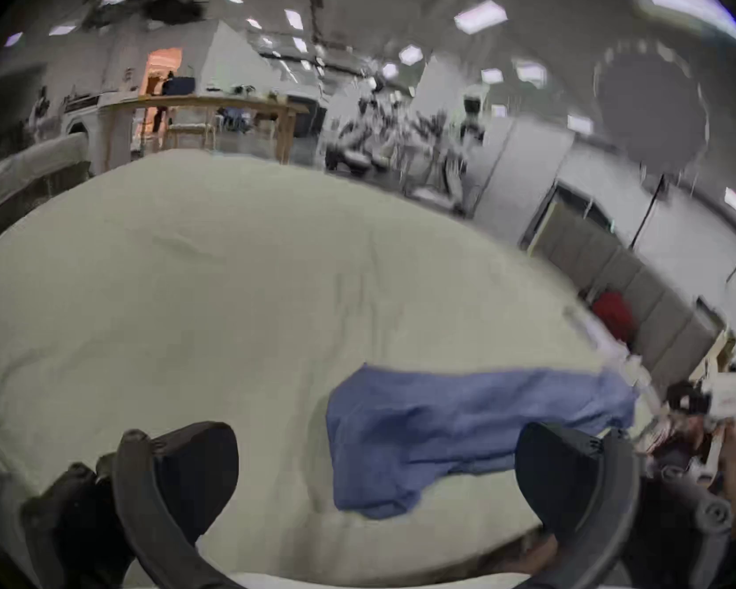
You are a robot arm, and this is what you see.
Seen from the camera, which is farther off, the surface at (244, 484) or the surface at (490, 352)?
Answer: The surface at (490, 352).
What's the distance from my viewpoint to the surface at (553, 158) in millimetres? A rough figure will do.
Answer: About 2108 mm.
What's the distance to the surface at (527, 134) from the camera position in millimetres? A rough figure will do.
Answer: About 2397 mm.
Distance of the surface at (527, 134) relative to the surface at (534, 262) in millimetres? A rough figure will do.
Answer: About 2630 mm.
